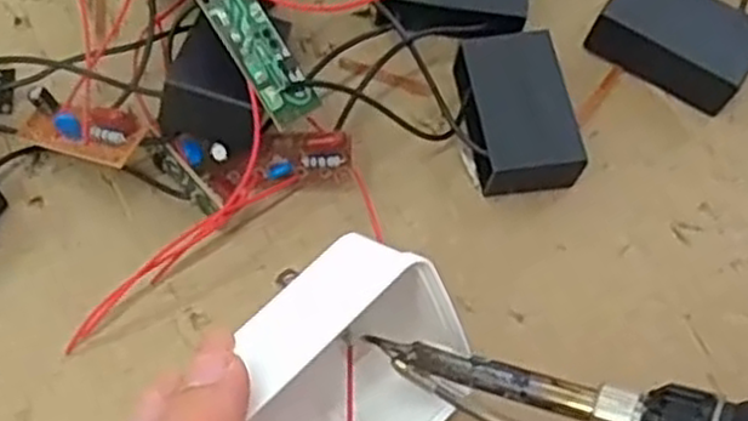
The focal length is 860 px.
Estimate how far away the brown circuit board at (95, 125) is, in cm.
24.8
